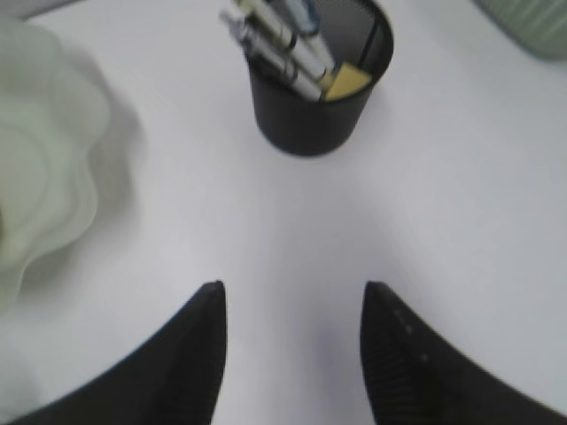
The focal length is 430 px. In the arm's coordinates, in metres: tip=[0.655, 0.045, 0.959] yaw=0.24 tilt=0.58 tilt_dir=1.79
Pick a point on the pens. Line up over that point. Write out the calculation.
Pens: pixel (283, 38)
Where the gripper would land: (283, 299)
Error right in the image ≈ -0.004 m
Error up in the image ≈ 0.141 m
Image right, in the arm's axes = (cos(yaw), sin(yaw)) = (cos(0.24), sin(0.24)) = (0.971, 0.238)
Image up, in the arm's axes = (-sin(yaw), cos(yaw)) = (-0.238, 0.971)
Move = error right · image right + error up · image up = -0.004 · (0.971, 0.238) + 0.141 · (-0.238, 0.971) = (-0.037, 0.136) m
New position = tip + move = (0.655, 0.045) + (-0.037, 0.136) = (0.618, 0.181) m
Length of the move = √((-0.037)² + 0.136²) = 0.141 m
Already lined up (within 0.02 m)? 0.141 ≥ 0.02, so no
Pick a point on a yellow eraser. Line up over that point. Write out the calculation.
Yellow eraser: pixel (349, 79)
Where the gripper would land: (283, 299)
Error right in the image ≈ 0.035 m
Error up in the image ≈ 0.128 m
Image right, in the arm's axes = (cos(yaw), sin(yaw)) = (cos(0.24), sin(0.24)) = (0.971, 0.238)
Image up, in the arm's axes = (-sin(yaw), cos(yaw)) = (-0.238, 0.971)
Move = error right · image right + error up · image up = 0.035 · (0.971, 0.238) + 0.128 · (-0.238, 0.971) = (0.004, 0.133) m
New position = tip + move = (0.655, 0.045) + (0.004, 0.133) = (0.659, 0.178) m
Length of the move = √(0.004² + 0.133²) = 0.133 m
Already lined up (within 0.02 m)? 0.133 ≥ 0.02, so no
